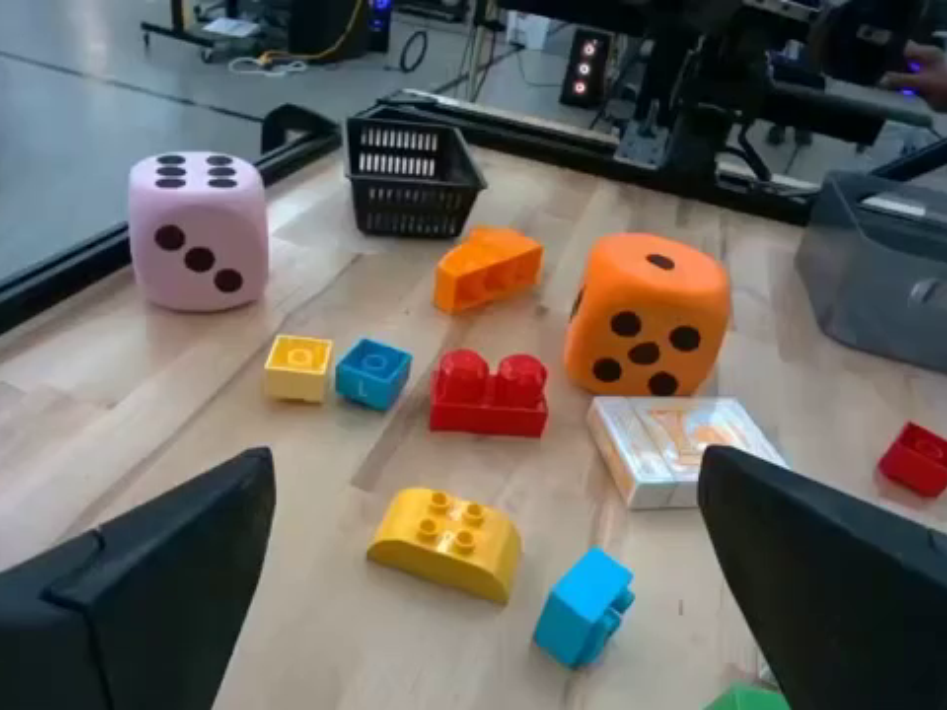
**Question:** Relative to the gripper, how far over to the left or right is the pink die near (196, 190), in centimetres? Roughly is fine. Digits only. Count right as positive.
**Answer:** -15

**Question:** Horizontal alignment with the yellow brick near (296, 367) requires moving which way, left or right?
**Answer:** left

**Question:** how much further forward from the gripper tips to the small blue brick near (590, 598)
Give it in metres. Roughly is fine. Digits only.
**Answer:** 0.10

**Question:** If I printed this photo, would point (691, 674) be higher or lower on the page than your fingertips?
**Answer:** lower

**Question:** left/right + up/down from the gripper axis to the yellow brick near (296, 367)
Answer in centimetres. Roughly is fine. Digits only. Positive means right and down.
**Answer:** -9, 7

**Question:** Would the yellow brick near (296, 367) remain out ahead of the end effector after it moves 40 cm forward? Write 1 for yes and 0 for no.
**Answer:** 0

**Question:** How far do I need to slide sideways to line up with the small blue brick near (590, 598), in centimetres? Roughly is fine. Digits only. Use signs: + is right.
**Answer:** 5

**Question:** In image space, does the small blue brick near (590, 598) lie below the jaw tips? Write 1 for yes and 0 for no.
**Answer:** 1

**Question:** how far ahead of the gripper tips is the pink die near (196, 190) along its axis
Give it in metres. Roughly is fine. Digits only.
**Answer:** 0.29

